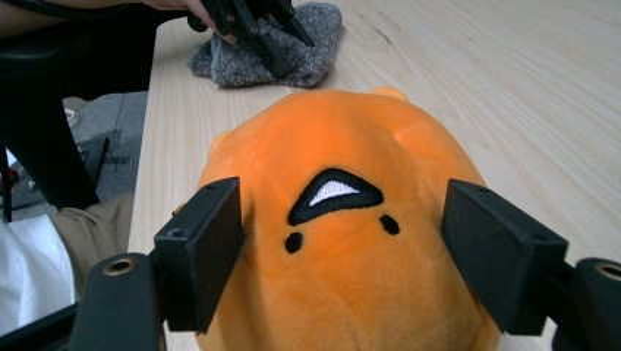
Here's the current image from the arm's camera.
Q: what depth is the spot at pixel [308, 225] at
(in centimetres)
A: about 8.7 centimetres
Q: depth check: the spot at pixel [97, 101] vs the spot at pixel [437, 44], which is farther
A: the spot at pixel [97, 101]
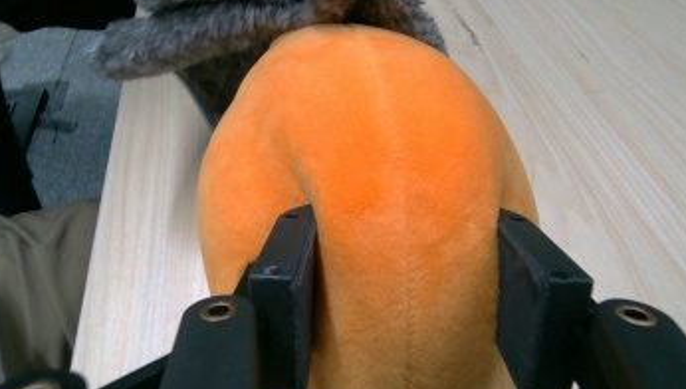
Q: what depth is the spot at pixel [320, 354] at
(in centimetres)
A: about 8.5 centimetres
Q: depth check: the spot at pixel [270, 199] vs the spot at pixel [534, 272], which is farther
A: the spot at pixel [270, 199]
